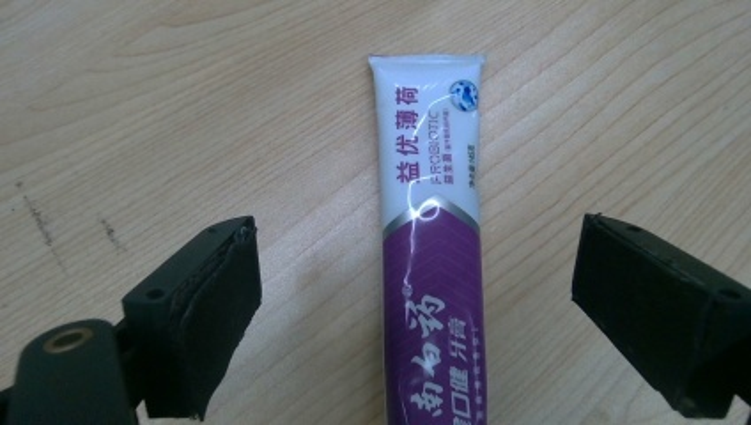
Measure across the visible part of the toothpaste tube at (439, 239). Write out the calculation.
Actual size ≈ 3.3 cm
Edges: (385, 240), (479, 239)
Size in the image = sqrt((479 - 385)^2 + (240 - 239)^2) = 94 px
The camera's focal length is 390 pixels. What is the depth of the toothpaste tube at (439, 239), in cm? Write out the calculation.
Depth = focal length * actual size / size in the image = 390 * 3.3 / 94 = 13.7 cm
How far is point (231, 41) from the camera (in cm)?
16.3
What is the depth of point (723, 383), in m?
0.065
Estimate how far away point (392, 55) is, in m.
0.159
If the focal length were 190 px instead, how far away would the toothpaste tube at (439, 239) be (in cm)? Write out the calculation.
Depth = focal length * actual size / size in the image = 190 * 3.3 / 94 = 6.7 cm
